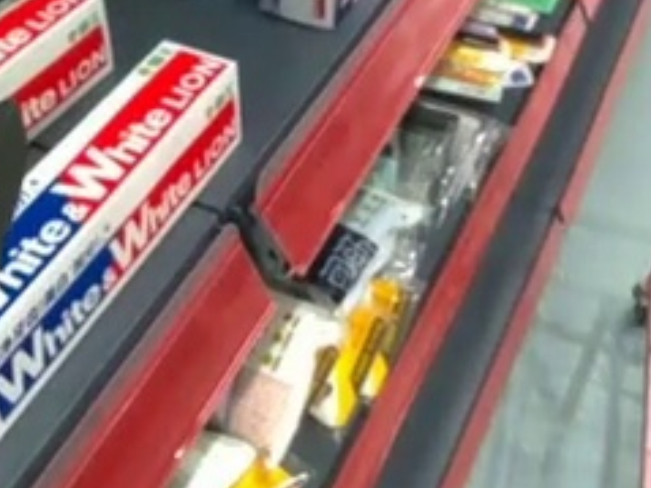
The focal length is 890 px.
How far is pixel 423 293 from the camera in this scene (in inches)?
34.03

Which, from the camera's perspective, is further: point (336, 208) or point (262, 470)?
point (262, 470)

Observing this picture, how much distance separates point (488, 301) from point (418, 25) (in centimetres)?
89.8

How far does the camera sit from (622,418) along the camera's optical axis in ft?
4.469

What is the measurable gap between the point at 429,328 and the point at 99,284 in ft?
1.856

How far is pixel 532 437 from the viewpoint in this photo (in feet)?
4.378

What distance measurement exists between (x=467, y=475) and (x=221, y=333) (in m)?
0.908

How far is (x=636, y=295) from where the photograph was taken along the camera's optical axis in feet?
4.879

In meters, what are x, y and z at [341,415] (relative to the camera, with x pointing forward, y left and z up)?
(0.770, -0.014, -0.142)

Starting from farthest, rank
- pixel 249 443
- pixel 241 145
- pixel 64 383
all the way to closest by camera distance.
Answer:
1. pixel 249 443
2. pixel 241 145
3. pixel 64 383

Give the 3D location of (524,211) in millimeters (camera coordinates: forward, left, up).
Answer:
(1431, -314, 53)

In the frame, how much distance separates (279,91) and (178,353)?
0.450 ft

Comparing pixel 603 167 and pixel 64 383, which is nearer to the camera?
pixel 64 383

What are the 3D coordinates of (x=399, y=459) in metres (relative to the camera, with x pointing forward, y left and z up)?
(1.168, -0.093, -0.269)

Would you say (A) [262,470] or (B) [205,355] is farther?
(A) [262,470]

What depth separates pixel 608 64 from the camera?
1.629 metres

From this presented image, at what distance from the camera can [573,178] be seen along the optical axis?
1477 mm

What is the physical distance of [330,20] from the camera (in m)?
0.434

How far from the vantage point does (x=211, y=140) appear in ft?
1.171

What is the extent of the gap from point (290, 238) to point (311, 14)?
12.4 centimetres

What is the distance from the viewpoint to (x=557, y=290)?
58.82 inches

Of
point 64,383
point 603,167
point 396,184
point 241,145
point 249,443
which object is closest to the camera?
point 64,383

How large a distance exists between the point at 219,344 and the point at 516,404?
42.56 inches
